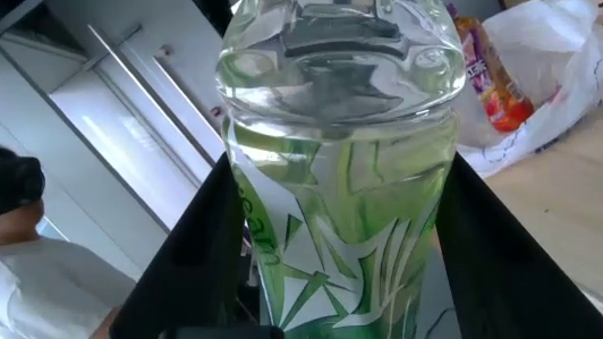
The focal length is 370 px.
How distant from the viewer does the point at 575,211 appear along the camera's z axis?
36.7 cm

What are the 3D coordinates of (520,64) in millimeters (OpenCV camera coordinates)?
(373, -179, 624)

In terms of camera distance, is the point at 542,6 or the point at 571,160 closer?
the point at 571,160

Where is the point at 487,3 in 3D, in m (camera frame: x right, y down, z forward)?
(0.421, -0.373, 0.828)

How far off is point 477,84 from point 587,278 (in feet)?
1.28

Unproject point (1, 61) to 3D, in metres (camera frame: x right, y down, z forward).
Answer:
(-1.636, -0.589, 2.088)

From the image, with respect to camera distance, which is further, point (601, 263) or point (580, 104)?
point (580, 104)

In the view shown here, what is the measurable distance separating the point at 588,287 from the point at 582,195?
0.12m

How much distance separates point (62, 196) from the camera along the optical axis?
86.75 inches

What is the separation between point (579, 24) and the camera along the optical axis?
1.617 feet

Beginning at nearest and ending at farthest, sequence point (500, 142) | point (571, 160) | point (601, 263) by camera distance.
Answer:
point (601, 263) < point (571, 160) < point (500, 142)

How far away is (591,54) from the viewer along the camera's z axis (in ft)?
1.53

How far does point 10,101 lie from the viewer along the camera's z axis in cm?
211.9

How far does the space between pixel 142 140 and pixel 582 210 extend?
3.00 m

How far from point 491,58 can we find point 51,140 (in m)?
2.34

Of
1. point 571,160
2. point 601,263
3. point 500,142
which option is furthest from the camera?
point 500,142

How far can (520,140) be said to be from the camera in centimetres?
50.0

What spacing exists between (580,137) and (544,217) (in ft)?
0.45

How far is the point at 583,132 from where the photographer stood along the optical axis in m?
0.46

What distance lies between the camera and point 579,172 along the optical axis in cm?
40.4

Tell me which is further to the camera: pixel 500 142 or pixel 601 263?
pixel 500 142

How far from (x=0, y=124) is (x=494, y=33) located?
249.5cm

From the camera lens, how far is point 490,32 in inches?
24.98
